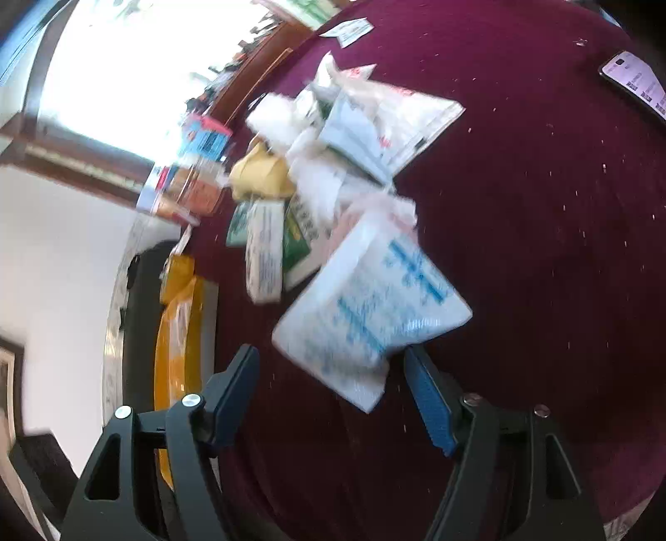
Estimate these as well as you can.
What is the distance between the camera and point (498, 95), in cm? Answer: 11.0
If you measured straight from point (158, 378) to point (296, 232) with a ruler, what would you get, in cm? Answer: 38.0
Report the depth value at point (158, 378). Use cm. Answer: 34.8
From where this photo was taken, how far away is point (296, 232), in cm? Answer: 19.0
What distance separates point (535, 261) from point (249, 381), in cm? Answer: 13.5
